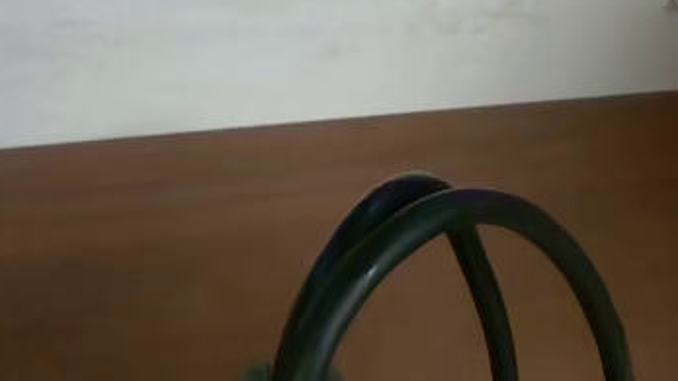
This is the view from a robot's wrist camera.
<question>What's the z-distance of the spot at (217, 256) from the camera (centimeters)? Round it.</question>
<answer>About 59 centimeters</answer>
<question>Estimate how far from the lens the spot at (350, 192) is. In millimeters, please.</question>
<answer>About 673 millimeters</answer>
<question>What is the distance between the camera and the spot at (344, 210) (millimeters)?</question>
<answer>About 653 millimeters</answer>
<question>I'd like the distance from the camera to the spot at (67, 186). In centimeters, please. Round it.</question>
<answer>About 62 centimeters</answer>
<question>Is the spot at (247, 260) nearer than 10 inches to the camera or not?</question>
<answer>No</answer>
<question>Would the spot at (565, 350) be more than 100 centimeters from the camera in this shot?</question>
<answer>No</answer>
